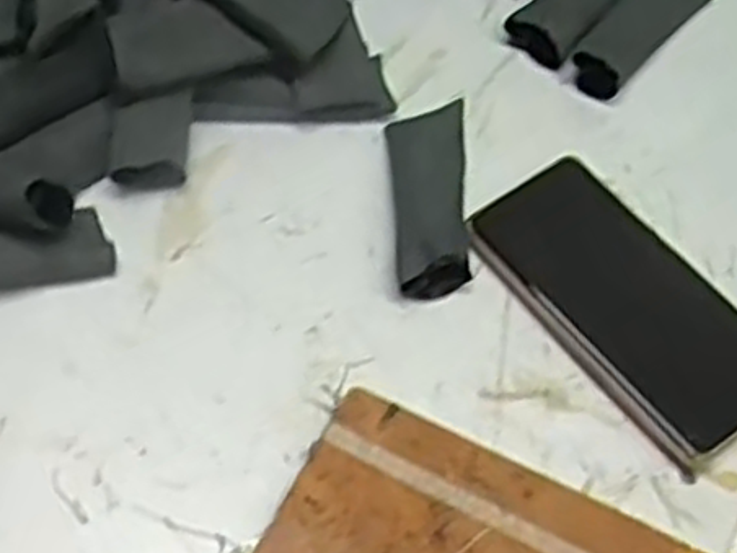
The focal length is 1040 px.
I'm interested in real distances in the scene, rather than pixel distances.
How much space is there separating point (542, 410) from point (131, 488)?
7.38 inches

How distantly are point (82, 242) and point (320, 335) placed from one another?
4.76 inches

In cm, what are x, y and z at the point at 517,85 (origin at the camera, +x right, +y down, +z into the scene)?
(8.0, -10.1, 57.7)

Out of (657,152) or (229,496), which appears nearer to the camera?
(229,496)

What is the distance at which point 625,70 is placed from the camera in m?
0.57

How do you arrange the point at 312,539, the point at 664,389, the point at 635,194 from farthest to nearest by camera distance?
the point at 635,194 → the point at 664,389 → the point at 312,539

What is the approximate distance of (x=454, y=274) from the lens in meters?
0.50

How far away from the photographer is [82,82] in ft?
1.70

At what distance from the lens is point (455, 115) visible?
54.5cm

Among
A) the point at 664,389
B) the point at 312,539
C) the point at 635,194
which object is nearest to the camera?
the point at 312,539

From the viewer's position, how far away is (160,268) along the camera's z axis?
50.6cm

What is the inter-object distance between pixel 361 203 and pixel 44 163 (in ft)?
0.51

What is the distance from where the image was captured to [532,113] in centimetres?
56.8

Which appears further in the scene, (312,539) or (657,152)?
(657,152)

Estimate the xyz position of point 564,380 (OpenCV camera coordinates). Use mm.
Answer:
(92, 49, 486)

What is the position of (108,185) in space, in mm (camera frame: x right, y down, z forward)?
(-129, -44, 524)

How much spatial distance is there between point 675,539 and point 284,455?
172 mm

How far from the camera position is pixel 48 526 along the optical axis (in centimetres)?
43.4

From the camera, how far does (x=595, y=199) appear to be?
1.745 feet

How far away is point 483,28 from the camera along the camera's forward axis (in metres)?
0.60

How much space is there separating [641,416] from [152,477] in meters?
0.22

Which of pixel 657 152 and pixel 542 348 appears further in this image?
pixel 657 152

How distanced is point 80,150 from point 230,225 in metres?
0.08
